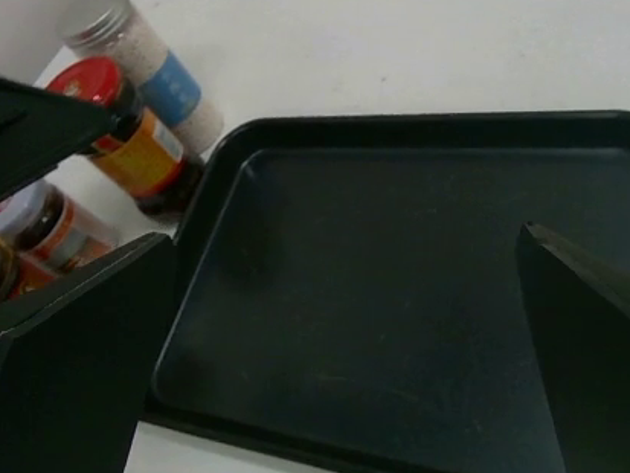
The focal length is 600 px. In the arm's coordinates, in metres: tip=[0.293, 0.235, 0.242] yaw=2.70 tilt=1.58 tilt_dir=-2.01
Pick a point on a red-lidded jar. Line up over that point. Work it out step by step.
Red-lidded jar: at (139, 156)
Going straight down, the gripper lands at: (506, 463)
Error right in the picture ≈ -0.216 m
Error up in the picture ≈ 0.205 m
Picture right, in the arm's axes = (cos(yaw), sin(yaw)) = (cos(2.70), sin(2.70)) = (-0.904, 0.427)
Picture up, in the arm's axes = (-sin(yaw), cos(yaw)) = (-0.427, -0.904)
Move = error right × picture right + error up × picture up = -0.216 × (-0.904, 0.427) + 0.205 × (-0.427, -0.904) = (0.108, -0.278) m
Goal = tip + move = (0.293, 0.235) + (0.108, -0.278) = (0.401, -0.043) m
Length of the move = √(0.108² + (-0.278)²) = 0.298 m
Lined up before moving (within 0.02 m)? 0.298 ≥ 0.02, so no
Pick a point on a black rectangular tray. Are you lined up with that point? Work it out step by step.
Black rectangular tray: at (350, 336)
Going straight down, the gripper lands at: (506, 463)
Error right in the picture ≈ -0.084 m
Error up in the picture ≈ 0.082 m
Picture right, in the arm's axes = (cos(yaw), sin(yaw)) = (cos(2.70), sin(2.70)) = (-0.904, 0.427)
Picture up, in the arm's axes = (-sin(yaw), cos(yaw)) = (-0.427, -0.904)
Move = error right × picture right + error up × picture up = -0.084 × (-0.904, 0.427) + 0.082 × (-0.427, -0.904) = (0.041, -0.110) m
Goal = tip + move = (0.293, 0.235) + (0.041, -0.110) = (0.334, 0.125) m
Length of the move = √(0.041² + (-0.110)²) = 0.117 m
Lined up (within 0.02 m)? 0.117 ≥ 0.02, so no
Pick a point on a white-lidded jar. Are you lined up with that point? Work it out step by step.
White-lidded jar: at (102, 23)
Going straight down, the gripper lands at: (506, 463)
Error right in the picture ≈ -0.215 m
Error up in the picture ≈ 0.273 m
Picture right, in the arm's axes = (cos(yaw), sin(yaw)) = (cos(2.70), sin(2.70)) = (-0.904, 0.427)
Picture up, in the arm's axes = (-sin(yaw), cos(yaw)) = (-0.427, -0.904)
Move = error right × picture right + error up × picture up = -0.215 × (-0.904, 0.427) + 0.273 × (-0.427, -0.904) = (0.078, -0.339) m
Goal = tip + move = (0.293, 0.235) + (0.078, -0.339) = (0.371, -0.104) m
Length of the move = √(0.078² + (-0.339)²) = 0.348 m
Lined up (within 0.02 m)? 0.348 ≥ 0.02, so no
